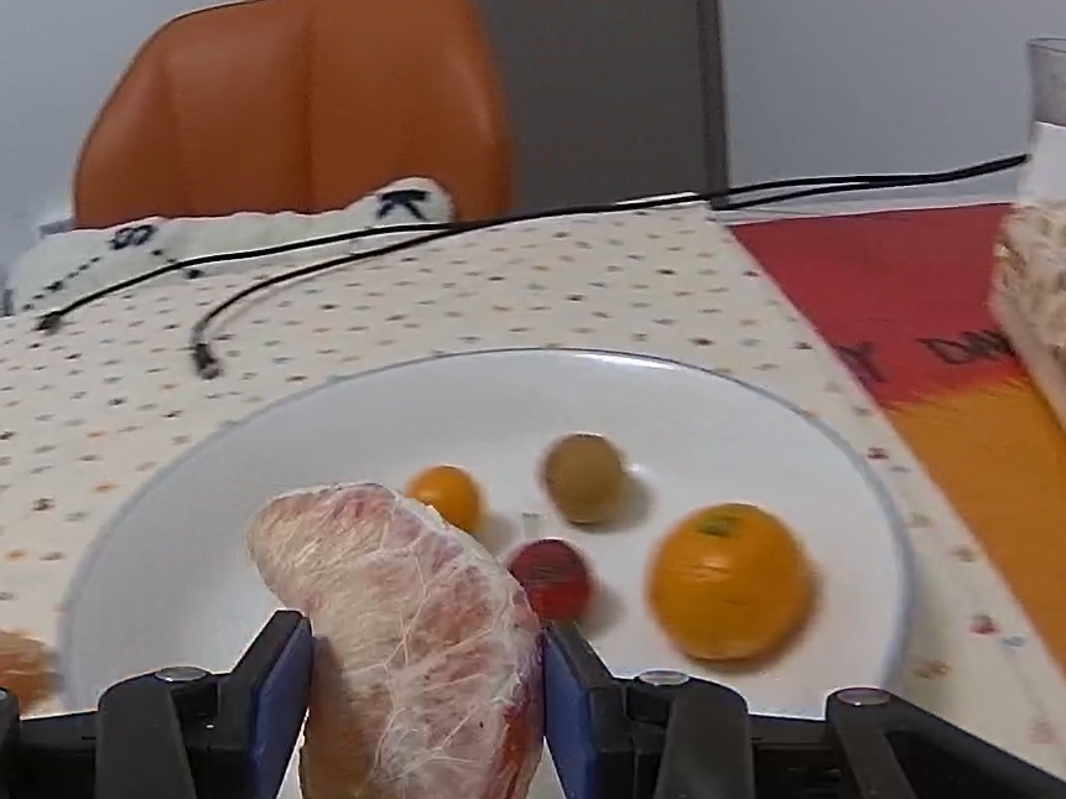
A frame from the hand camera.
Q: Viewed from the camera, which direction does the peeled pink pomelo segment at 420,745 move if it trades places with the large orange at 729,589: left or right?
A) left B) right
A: B
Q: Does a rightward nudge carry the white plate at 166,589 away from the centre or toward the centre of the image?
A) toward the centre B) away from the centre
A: A
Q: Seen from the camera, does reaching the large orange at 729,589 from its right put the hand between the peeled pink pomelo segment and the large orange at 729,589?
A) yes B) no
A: B
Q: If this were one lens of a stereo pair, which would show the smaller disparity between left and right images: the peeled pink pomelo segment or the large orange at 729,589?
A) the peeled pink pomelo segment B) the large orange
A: B
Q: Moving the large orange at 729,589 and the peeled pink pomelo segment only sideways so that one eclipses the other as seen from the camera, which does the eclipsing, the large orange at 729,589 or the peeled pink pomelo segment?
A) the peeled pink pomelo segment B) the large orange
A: A
